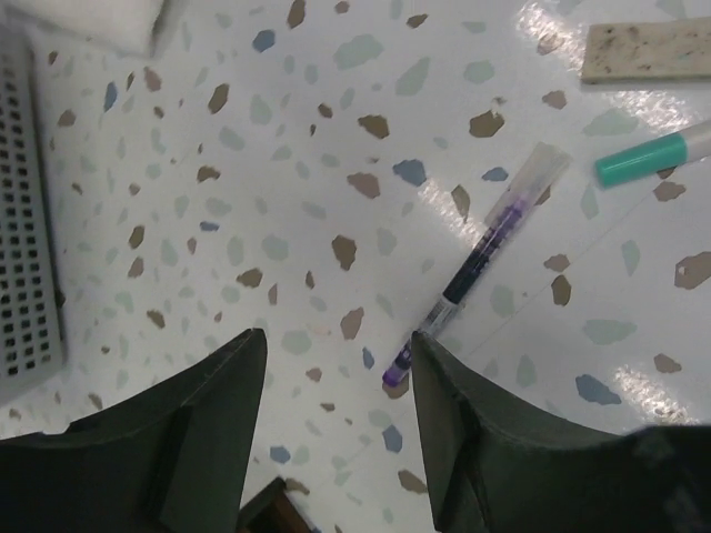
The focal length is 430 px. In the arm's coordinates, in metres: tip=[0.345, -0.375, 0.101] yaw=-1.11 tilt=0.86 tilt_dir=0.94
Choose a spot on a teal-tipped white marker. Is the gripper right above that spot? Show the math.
Teal-tipped white marker: at (682, 147)
Spot straight below the gripper: (423, 301)
Offset right in the picture ≈ 0.106 m
Offset up in the picture ≈ 0.070 m
Picture right, in the arm's axes = (cos(yaw), sin(yaw)) = (cos(-1.11), sin(-1.11)) = (0.445, -0.896)
Picture up, in the arm's axes = (-sin(yaw), cos(yaw)) = (0.896, 0.445)
Move = offset right · picture right + offset up · picture up = 0.106 · (0.445, -0.896) + 0.070 · (0.896, 0.445) = (0.110, -0.064) m
New position = tip + move = (0.345, -0.375) + (0.110, -0.064) = (0.455, -0.439) m
Length of the move = √(0.110² + (-0.064)²) = 0.127 m
Lined up (within 0.02 m)? 0.127 ≥ 0.02, so no
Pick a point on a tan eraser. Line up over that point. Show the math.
Tan eraser: at (660, 50)
Spot straight below the gripper: (423, 301)
Offset right in the picture ≈ 0.096 m
Offset up in the picture ≈ 0.106 m
Picture right, in the arm's axes = (cos(yaw), sin(yaw)) = (cos(-1.11), sin(-1.11)) = (0.445, -0.896)
Picture up, in the arm's axes = (-sin(yaw), cos(yaw)) = (0.896, 0.445)
Move = offset right · picture right + offset up · picture up = 0.096 · (0.445, -0.896) + 0.106 · (0.896, 0.445) = (0.138, -0.039) m
New position = tip + move = (0.345, -0.375) + (0.138, -0.039) = (0.483, -0.414) m
Length of the move = √(0.138² + (-0.039)²) = 0.143 m
Already lined up (within 0.02 m)? 0.143 ≥ 0.02, so no
